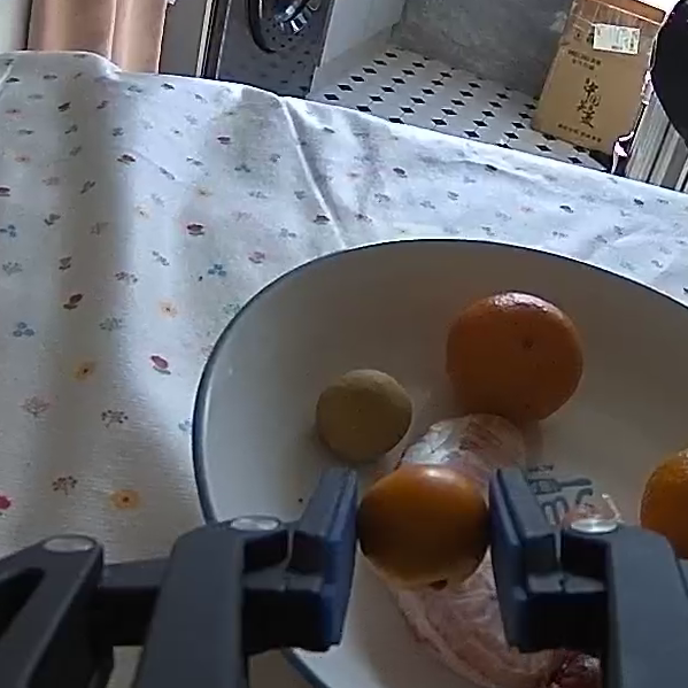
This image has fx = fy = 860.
In camera coordinates, the white plate at 669,381 has a depth of 29.2 cm.
The depth of the small orange fruit at 516,350 is 25.9 cm.
The true width of the small orange fruit at 516,350 is 4.3 cm.
The white plate at 669,381 and the small orange fruit at 516,350 sit about 6.8 cm from each other.
